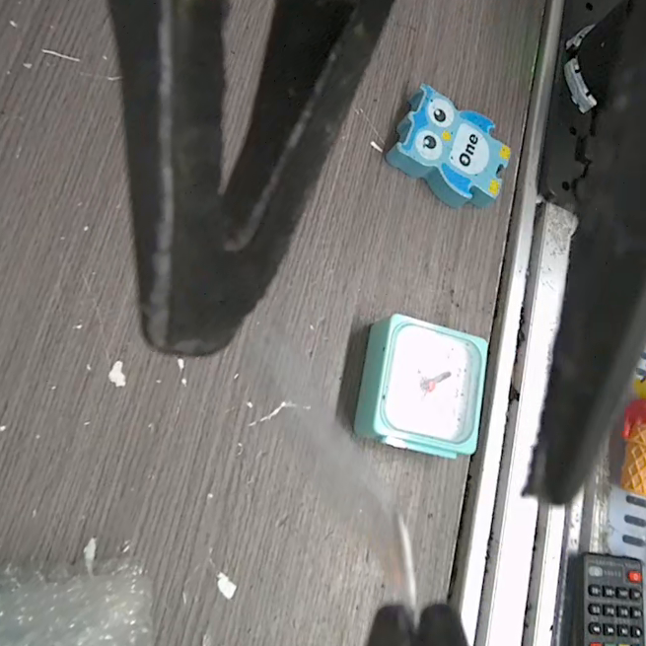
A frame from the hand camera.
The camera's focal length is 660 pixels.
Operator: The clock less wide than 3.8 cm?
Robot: no
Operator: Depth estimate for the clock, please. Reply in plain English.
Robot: Depth: 34.8 cm.
